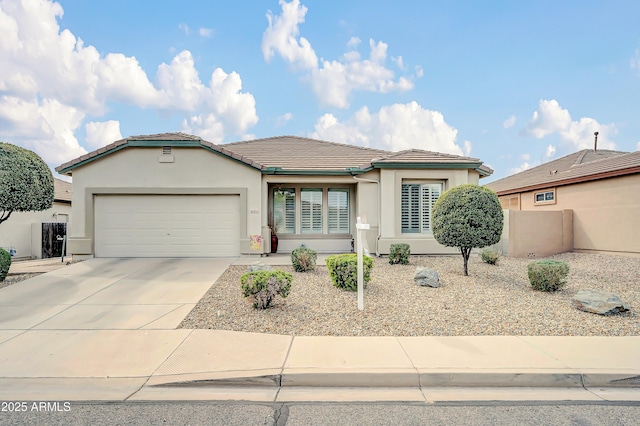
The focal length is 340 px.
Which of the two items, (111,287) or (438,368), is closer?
(438,368)

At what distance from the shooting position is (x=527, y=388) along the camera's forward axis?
3.99 m

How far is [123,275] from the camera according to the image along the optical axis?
9602 mm

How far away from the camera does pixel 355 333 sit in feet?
17.8

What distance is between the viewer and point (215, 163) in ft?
41.8

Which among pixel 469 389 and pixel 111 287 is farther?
pixel 111 287

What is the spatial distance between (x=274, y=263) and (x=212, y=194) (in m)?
3.68

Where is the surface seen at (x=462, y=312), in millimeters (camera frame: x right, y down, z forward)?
(2648, 1849, 6391)

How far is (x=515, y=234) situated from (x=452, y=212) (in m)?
6.72

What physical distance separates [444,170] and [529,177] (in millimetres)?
11696

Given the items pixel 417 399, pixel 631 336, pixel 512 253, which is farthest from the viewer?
pixel 512 253

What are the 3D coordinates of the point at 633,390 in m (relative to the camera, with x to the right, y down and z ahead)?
(3.62, 2.05, 3.97)

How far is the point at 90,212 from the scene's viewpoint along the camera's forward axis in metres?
12.3

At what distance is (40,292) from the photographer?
26.0 ft

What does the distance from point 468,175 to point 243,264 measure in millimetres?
9164

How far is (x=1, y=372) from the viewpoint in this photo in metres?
4.25

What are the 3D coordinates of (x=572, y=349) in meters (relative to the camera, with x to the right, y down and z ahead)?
(3.54, 1.91, 4.82)

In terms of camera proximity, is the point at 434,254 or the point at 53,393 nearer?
the point at 53,393

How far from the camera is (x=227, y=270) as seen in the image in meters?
10.1

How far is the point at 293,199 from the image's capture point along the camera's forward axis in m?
14.5

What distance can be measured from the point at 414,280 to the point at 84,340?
6789 mm

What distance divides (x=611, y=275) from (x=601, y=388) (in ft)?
25.7

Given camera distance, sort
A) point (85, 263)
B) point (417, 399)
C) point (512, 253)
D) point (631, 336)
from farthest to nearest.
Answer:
point (512, 253) → point (85, 263) → point (631, 336) → point (417, 399)
